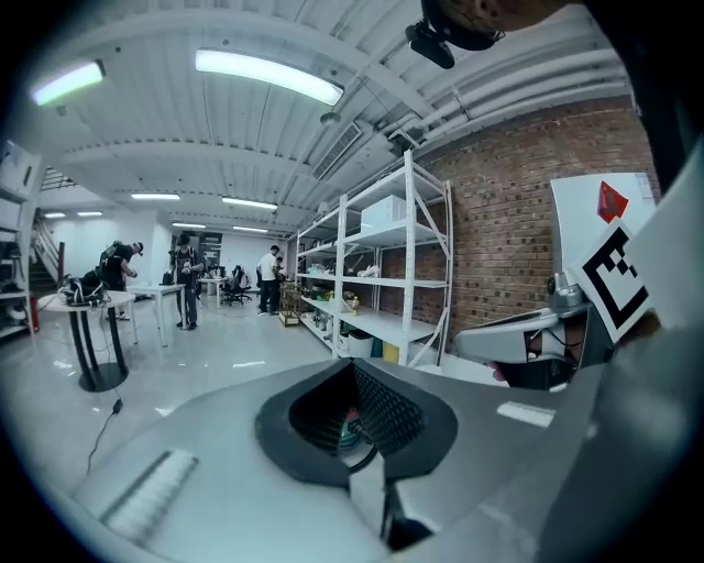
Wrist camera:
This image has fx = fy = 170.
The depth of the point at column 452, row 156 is 132cm.
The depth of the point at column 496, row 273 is 108cm.
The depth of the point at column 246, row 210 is 425cm.
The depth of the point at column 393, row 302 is 200cm.
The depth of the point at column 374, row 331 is 131cm.
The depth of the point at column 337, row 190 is 337cm.
